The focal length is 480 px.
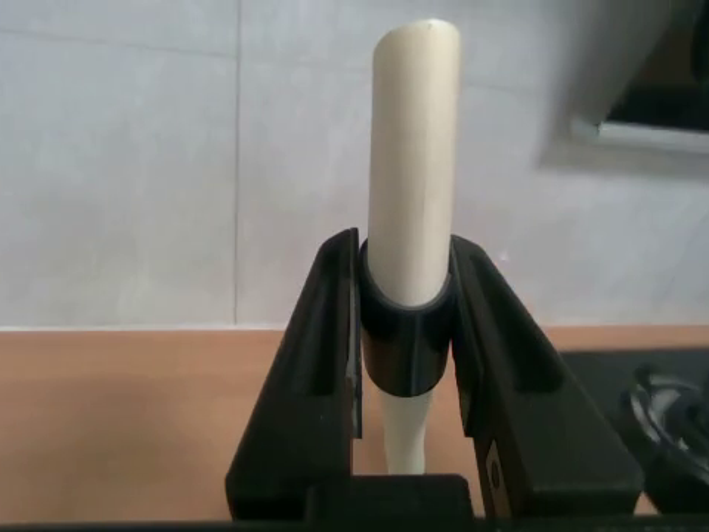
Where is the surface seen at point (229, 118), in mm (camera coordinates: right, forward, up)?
(-150, 588, 179)

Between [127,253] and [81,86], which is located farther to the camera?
[127,253]

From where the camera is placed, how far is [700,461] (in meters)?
0.640

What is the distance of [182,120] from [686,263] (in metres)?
0.889

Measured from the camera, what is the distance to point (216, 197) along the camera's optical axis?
0.639 m

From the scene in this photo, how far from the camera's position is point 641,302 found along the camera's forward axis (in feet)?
2.966

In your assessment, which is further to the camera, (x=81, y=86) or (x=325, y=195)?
(x=325, y=195)

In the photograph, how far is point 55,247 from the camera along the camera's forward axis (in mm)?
642

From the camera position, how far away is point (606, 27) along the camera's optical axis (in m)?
0.604

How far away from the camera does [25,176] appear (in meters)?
0.584

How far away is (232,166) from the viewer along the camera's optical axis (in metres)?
0.620

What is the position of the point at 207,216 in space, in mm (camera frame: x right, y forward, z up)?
(-197, 654, 67)

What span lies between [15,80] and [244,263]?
33.9 centimetres

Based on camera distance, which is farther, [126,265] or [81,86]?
[126,265]

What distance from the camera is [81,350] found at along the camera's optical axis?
627 millimetres

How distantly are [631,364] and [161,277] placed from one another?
30.54 inches

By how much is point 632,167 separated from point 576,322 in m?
0.314

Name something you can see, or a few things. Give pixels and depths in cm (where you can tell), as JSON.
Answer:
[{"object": "white tiled wall", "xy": [87, 148], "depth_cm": 57.9}, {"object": "upright cream utensil handle", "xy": [414, 133]}]
